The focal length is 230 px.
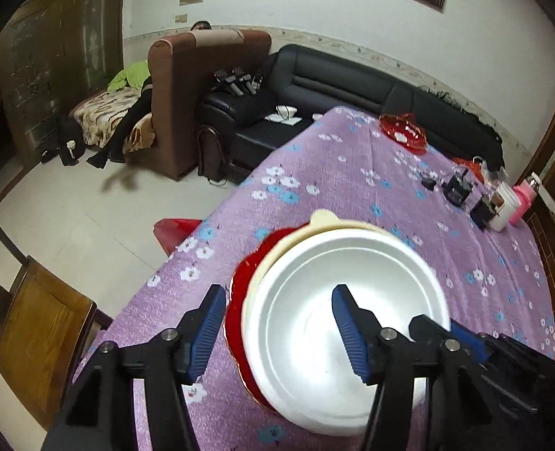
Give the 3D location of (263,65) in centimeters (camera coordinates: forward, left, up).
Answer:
(132.2, 10.3, 112.9)

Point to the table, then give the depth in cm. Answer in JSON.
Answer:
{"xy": [353, 187], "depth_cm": 35.6}

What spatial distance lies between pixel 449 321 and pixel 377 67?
172.3cm

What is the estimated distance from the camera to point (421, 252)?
0.295 m

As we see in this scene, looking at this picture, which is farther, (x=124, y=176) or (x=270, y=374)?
(x=124, y=176)

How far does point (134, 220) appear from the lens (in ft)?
3.755

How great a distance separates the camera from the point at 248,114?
44.63 inches

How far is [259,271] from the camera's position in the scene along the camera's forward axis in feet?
0.463

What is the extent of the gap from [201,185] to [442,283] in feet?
4.546

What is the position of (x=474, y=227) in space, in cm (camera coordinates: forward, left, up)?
(36.9, -44.0, -0.2)

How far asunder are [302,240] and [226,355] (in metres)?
0.121

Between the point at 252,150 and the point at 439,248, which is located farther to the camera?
the point at 252,150

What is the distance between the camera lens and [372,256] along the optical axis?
159 millimetres

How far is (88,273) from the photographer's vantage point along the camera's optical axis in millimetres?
889

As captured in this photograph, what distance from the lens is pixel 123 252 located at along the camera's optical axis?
1008 mm

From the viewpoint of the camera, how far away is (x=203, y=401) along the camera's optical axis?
13.9cm

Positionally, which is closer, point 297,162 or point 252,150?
point 297,162

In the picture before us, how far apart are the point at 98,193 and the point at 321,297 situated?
5.571 ft
